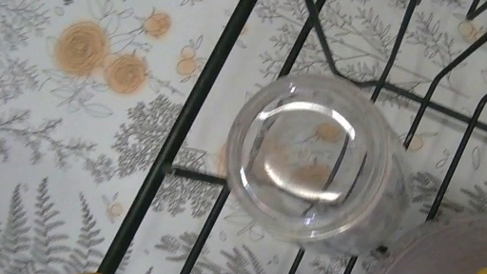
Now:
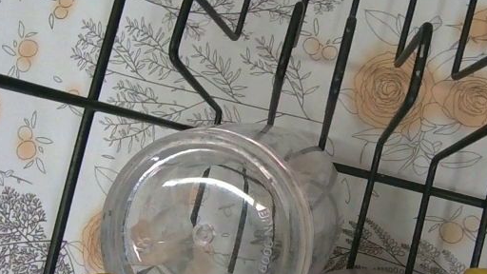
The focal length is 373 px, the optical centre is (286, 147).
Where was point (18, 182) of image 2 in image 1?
[172, 92]
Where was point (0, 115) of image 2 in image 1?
[169, 33]
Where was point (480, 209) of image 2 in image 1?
out of view
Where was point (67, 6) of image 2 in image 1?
out of view
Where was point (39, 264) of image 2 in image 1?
hidden
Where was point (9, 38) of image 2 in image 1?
out of view
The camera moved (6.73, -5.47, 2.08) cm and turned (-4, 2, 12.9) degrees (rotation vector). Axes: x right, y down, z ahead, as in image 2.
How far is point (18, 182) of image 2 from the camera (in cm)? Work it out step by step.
Same point in image 1: (172, 92)
Lens distortion: small
Corrected for the turn = (172, 92) rotated by (4, -2, -12.9) degrees = (144, 94)
Disparity in x = 144 - 18 = 126 px
Pixels from centre = 144 - 286 = -142 px
Depth = (focal length × move right - pixels from centre × move ahead) / disparity = (373 × 6.73 - (-142) × 2.08) / 126 = (2510.29 - (-295.36)) / 126 = 2805.65 / 126 = 22.3 cm
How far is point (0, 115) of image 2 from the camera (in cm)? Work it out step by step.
Same point in image 1: (169, 33)
Lens distortion: small
Corrected for the turn = (169, 33) rotated by (4, -2, -12.9) degrees = (126, 34)
Disparity in x = 126 - 0 = 126 px
Pixels from centre = 126 - 286 = -160 px
Depth = (focal length × move right - pixels from centre × move ahead) / disparity = (373 × 6.73 - (-160) × 2.08) / 126 = (2510.29 - (-332.8)) / 126 = 2843.09 / 126 = 22.6 cm
